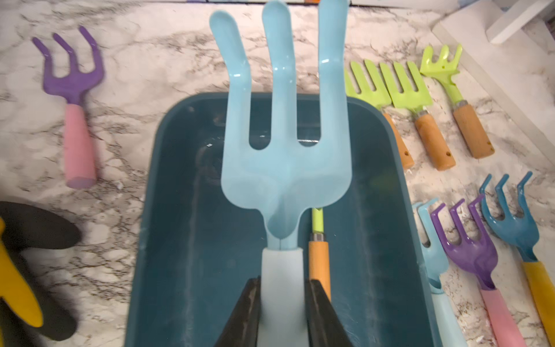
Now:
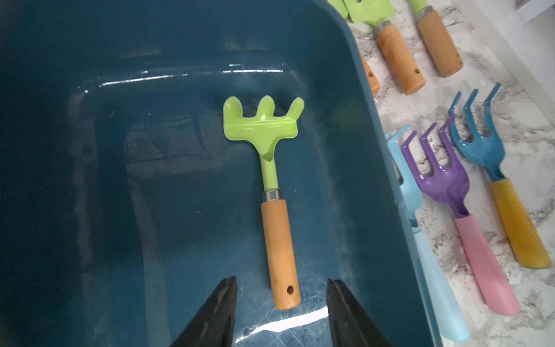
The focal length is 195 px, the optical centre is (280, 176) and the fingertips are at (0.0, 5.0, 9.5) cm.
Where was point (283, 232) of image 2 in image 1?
[323, 267]
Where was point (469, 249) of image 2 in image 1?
[494, 323]
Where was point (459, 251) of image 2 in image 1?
[484, 323]
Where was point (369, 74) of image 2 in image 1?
[405, 153]
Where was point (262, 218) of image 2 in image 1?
[309, 253]
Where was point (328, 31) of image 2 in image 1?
[374, 127]
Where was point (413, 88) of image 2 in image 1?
[445, 166]
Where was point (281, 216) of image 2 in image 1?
[323, 254]
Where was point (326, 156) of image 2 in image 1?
[364, 213]
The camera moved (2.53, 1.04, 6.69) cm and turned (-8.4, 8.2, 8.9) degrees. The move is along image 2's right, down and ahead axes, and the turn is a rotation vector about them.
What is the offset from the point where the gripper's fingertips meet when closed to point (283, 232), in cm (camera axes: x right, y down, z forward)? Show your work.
In image 1: (323, 267)
Lens distortion: small
Without the rotation = (323, 267) rotated by (8.4, -8.2, -8.9) degrees = (303, 228)
Parallax in x = 303 − 283 = 20 px
Pixels from centre = 303 − 280 = 23 px
Depth = (focal length × move right − pixels from centre × move ahead) / parallax = (195 × 2.53 − 23 × 6.69) / 20 = (493.35 − 153.87) / 20 = 339.48 / 20 = 17.0 cm
Right of the camera ≈ 0.3 cm
Down from the camera ≈ 4.5 cm
From the fingertips = (right, down, depth) − fingertips = (0.3, 4.5, 17.0) − (0.0, 5.0, 9.5) = (0.3, -0.5, 7.5) cm
Between the fingers? no
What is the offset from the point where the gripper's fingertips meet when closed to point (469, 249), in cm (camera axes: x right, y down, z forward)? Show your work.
In image 1: (494, 323)
Lens distortion: small
Without the rotation = (494, 323) rotated by (8.4, -8.2, -8.9) degrees = (442, 242)
Parallax in x = 442 − 469 = -27 px
Pixels from centre = 442 − 280 = 162 px
Depth = (focal length × move right − pixels from centre × move ahead) / parallax = (195 × 2.53 − 162 × 6.69) / (-27) = (493.35 − 1083.78) / (-27) = -590.43 / (-27) = 21.9 cm
Right of the camera ≈ 21.4 cm
Down from the camera ≈ 7.7 cm
From the fingertips = (right, down, depth) − fingertips = (21.4, 7.7, 21.9) − (0.0, 5.0, 9.5) = (21.4, 2.7, 12.4) cm
Between the fingers? no
